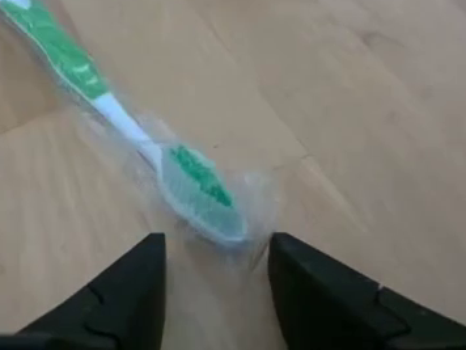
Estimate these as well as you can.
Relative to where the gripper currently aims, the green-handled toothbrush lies 0.5 cm to the left and 0.8 cm up.
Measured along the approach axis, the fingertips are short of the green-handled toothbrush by 1.8 cm.
